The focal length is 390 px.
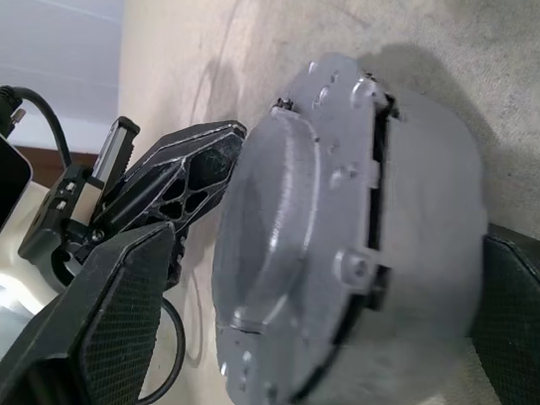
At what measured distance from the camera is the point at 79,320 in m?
0.062

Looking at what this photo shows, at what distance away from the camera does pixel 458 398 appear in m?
0.090

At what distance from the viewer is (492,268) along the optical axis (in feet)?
0.245

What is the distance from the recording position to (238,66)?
0.218 m

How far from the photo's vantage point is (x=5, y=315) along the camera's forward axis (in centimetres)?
20.3

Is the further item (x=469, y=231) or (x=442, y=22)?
(x=442, y=22)

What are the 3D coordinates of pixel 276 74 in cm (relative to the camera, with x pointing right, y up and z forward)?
(0.3, 5.8, 17.8)

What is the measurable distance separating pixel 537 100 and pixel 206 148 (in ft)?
0.336

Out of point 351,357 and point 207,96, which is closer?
point 351,357

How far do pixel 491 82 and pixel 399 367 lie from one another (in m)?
0.069

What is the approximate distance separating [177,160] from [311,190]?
7.6 centimetres

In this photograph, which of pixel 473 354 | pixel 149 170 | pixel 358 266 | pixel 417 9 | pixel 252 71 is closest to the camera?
pixel 358 266

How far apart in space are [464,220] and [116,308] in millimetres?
67

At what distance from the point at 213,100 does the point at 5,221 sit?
0.136 m

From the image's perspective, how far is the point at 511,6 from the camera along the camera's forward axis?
0.089 m

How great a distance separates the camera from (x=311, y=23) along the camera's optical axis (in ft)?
0.520

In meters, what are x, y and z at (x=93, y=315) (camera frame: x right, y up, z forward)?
(-0.029, -0.018, 0.064)

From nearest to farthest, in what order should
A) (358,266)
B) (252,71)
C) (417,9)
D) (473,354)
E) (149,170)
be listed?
(358,266) → (473,354) → (417,9) → (149,170) → (252,71)

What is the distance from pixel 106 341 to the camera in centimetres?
6.6

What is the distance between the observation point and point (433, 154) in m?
0.076

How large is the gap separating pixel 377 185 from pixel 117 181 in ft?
0.432

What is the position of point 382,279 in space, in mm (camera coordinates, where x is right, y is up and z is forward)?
(19, -13, 67)

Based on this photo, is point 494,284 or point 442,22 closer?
point 494,284
